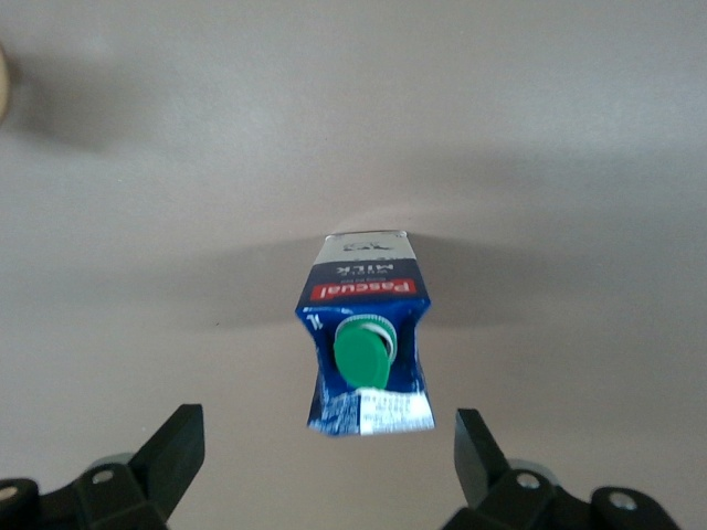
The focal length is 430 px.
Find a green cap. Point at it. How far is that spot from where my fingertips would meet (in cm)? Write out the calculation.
Where the fingertips would meet: pixel (330, 431), depth ≈ 16.4 cm
Green cap: pixel (367, 341), depth ≈ 20.7 cm
Forward = object depth - fingertip depth = 20.7 - 16.4 = 4.3 cm
Right of the fingertips ≈ 1.5 cm
Down from the fingertips ≈ -2.7 cm
Distance = √(forward² + right² + down²) = √(4.3² + 1.5² + (-2.7)²) = 5.3 cm
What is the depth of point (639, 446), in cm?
46.5
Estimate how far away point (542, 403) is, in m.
0.452
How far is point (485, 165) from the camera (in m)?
0.386
